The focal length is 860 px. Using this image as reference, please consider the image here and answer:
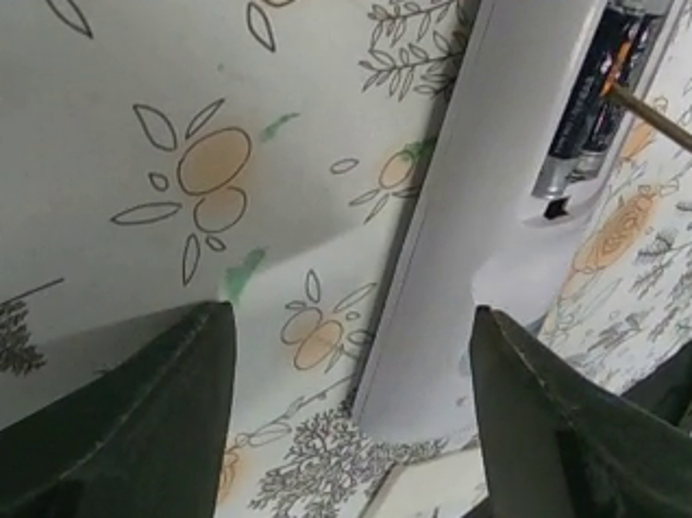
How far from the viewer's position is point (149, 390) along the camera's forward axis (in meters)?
0.102

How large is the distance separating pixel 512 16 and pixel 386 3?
0.071 ft

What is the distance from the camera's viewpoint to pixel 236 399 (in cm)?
17.1

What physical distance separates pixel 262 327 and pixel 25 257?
5.5cm

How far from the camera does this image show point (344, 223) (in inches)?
6.29

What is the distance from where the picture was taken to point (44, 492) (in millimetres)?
70

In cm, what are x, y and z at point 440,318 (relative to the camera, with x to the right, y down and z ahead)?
(2.0, 1.2, 17.7)

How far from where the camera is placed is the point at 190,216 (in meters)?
0.133

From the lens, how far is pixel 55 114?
10.7 centimetres

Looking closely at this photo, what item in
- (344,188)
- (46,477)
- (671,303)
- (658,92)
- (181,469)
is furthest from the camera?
(671,303)

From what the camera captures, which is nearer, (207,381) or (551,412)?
(551,412)

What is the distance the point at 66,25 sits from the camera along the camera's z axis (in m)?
0.101

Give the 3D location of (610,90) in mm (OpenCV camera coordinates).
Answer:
(47, -30, 151)

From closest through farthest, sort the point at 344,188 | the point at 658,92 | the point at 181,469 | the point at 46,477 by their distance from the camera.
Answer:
the point at 46,477, the point at 181,469, the point at 344,188, the point at 658,92

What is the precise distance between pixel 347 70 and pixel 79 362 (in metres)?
0.063

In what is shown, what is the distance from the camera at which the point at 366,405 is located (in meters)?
0.198

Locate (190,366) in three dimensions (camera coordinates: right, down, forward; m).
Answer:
(-0.021, 0.014, 0.114)

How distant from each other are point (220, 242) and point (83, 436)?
0.188ft

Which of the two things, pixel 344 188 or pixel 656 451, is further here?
pixel 344 188

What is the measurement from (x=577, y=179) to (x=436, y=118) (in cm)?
3.1

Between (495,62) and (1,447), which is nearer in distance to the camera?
(1,447)

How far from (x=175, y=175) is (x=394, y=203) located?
0.054m

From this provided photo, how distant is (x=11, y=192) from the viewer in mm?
110
